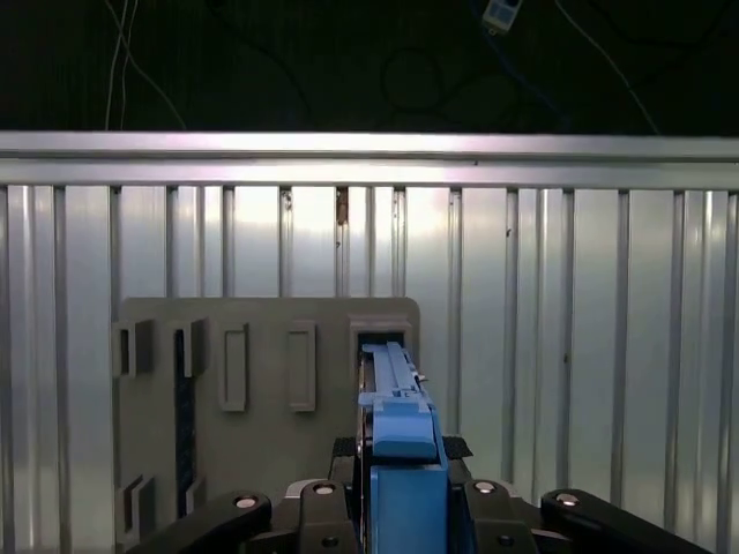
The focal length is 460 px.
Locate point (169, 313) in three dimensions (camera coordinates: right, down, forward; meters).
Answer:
(-0.136, 0.022, 0.314)

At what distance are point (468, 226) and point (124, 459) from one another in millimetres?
293

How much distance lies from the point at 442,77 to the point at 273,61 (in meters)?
0.42

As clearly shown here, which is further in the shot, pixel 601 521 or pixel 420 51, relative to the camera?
pixel 420 51

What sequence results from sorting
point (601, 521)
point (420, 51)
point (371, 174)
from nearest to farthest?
point (601, 521) < point (371, 174) < point (420, 51)

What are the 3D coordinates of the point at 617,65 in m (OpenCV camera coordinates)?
(0.627, -0.544, 1.136)

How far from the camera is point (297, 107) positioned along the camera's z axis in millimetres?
1139

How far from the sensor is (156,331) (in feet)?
1.03

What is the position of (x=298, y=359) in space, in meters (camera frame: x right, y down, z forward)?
(-0.046, 0.052, 0.308)

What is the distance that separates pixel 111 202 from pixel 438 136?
0.23 meters

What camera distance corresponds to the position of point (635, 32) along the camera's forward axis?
113.4cm

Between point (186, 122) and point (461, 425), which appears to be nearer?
point (461, 425)

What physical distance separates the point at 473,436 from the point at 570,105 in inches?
42.21

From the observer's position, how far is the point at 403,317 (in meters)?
0.31

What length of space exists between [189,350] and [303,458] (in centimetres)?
10.7

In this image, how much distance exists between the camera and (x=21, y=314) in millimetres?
321

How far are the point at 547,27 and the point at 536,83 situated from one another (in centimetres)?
14.3

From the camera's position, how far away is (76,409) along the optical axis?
0.32 m

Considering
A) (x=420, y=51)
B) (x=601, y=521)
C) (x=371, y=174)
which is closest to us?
(x=601, y=521)

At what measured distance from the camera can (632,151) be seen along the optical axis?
12.46 inches

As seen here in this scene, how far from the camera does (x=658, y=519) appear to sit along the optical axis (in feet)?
1.07

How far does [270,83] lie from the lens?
44.81 inches

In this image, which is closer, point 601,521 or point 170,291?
point 601,521
